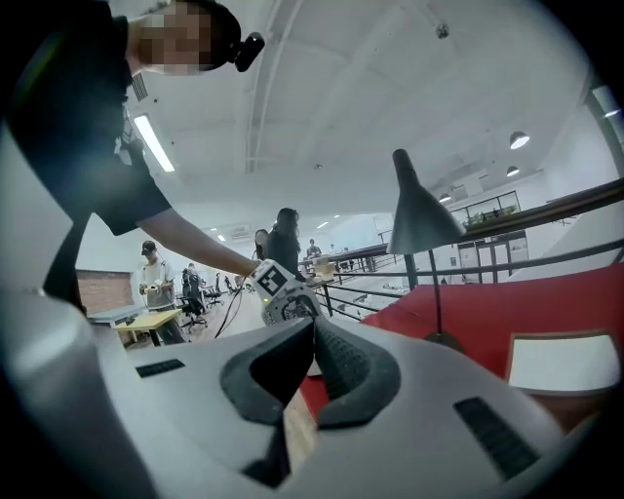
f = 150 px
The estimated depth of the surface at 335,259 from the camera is 187 centimeters.
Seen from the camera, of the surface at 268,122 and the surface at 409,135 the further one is the surface at 409,135.
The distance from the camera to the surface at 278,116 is 223 centimeters.
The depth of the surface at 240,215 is 379 centimeters.
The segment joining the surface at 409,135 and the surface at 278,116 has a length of 330 centimeters.
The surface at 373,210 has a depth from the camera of 516 centimeters.
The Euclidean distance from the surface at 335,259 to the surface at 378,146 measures 361 centimeters.
